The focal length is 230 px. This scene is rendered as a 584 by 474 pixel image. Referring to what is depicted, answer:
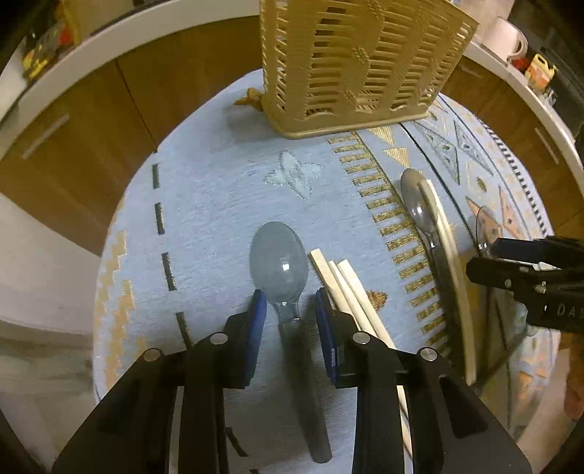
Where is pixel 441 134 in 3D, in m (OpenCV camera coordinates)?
(0.168, -0.121, 0.190)

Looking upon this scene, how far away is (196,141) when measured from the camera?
166 mm

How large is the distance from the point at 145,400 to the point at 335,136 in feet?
0.672

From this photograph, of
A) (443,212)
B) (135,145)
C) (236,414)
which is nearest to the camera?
(236,414)

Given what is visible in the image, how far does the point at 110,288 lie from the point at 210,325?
0.086 meters

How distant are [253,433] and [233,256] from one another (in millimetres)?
117

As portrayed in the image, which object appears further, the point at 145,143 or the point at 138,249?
the point at 145,143

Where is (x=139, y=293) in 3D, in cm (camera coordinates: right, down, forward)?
(-10.4, 3.5, 12.5)

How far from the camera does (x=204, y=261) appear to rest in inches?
5.31

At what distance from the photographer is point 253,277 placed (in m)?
0.133

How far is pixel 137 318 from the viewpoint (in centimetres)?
11.9

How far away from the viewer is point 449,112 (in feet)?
0.689

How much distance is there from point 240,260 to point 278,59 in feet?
0.445

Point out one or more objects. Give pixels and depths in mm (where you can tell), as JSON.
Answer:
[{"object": "blue patterned tablecloth", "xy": [219, 204], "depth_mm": 148}, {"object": "white counter", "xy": [511, 73]}, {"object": "clear grey plastic spoon", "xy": [279, 255]}, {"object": "beige slotted utensil basket", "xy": [361, 61], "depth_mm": 109}]

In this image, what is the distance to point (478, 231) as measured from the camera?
15.3 cm

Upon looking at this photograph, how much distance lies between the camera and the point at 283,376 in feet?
0.377

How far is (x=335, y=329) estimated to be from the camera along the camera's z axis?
85 millimetres
